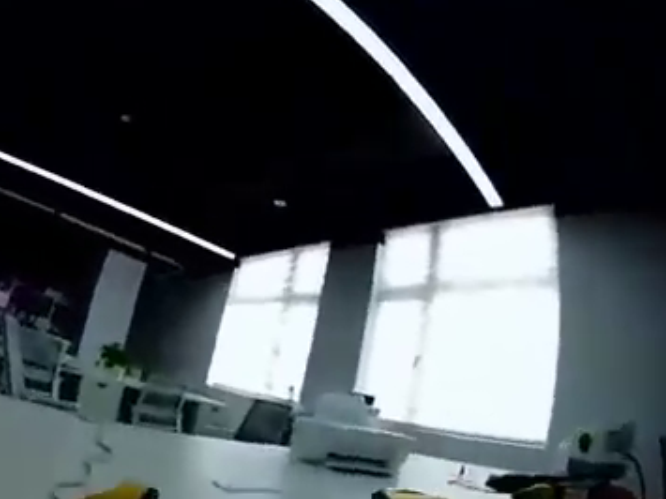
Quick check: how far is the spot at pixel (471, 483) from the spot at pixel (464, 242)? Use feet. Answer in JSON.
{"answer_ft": 8.1}

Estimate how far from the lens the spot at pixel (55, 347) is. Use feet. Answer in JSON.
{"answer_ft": 8.3}

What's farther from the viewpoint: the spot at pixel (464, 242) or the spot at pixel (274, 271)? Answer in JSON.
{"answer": "spot at pixel (274, 271)"}

